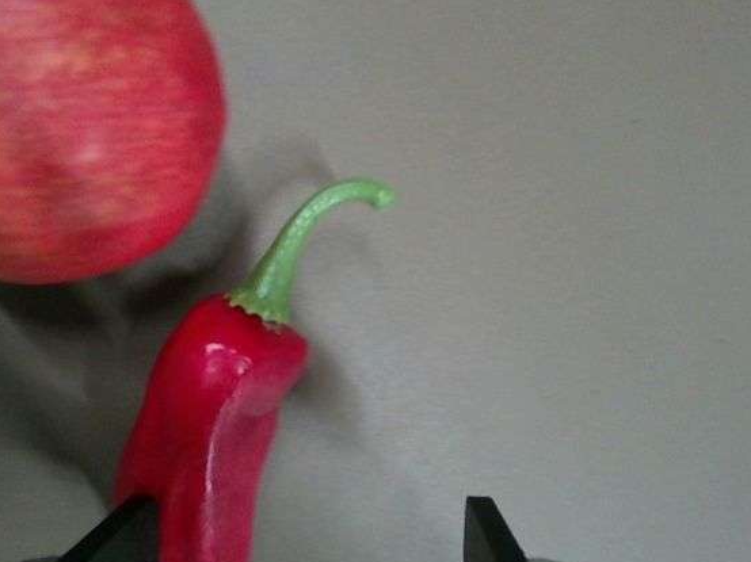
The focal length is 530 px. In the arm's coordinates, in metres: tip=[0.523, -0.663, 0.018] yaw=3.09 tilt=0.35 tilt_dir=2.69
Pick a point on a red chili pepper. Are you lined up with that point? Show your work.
Red chili pepper: at (212, 444)
Where the gripper would land: (292, 486)
Offset right in the image ≈ -0.029 m
Offset up in the image ≈ 0.041 m
Image right, in the arm's axes = (cos(yaw), sin(yaw)) = (cos(3.09), sin(3.09)) = (-0.999, 0.052)
Image up, in the arm's axes = (-sin(yaw), cos(yaw)) = (-0.052, -0.999)
Move = offset right × image right + offset up × image up = -0.029 × (-0.999, 0.052) + 0.041 × (-0.052, -0.999) = (0.027, -0.042) m
New position = tip + move = (0.523, -0.663) + (0.027, -0.042) = (0.550, -0.705) m
Length of the move = √(0.027² + (-0.042)²) = 0.050 m
Lined up (within 0.02 m)? 0.050 ≥ 0.02, so no
